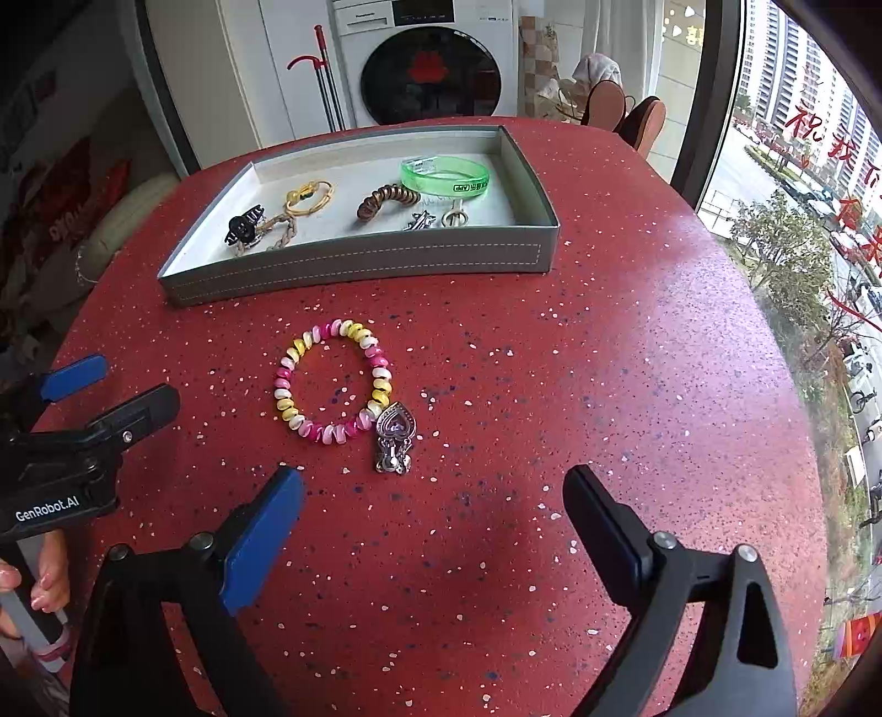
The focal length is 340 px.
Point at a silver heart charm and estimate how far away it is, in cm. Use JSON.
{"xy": [394, 437], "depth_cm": 14.8}
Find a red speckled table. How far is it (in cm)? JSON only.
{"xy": [633, 309], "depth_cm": 18.3}
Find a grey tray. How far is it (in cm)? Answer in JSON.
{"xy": [357, 265], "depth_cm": 19.7}
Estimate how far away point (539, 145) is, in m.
0.323
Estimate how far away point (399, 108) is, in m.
0.942
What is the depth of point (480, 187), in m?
0.233
